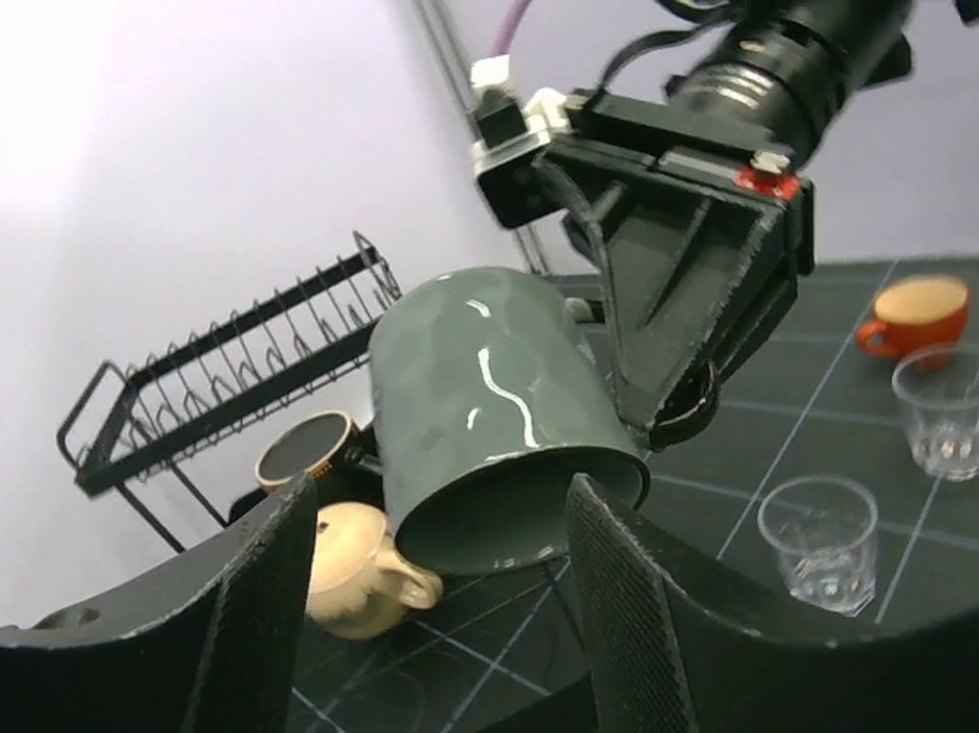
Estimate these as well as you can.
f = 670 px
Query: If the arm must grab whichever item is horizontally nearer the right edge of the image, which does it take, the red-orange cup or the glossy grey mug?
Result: The red-orange cup.
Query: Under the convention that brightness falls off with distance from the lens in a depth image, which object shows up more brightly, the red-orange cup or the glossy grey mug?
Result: The glossy grey mug.
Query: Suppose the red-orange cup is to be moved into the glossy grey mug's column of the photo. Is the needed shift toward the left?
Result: Yes.
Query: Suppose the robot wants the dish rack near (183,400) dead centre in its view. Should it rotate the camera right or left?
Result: Left.
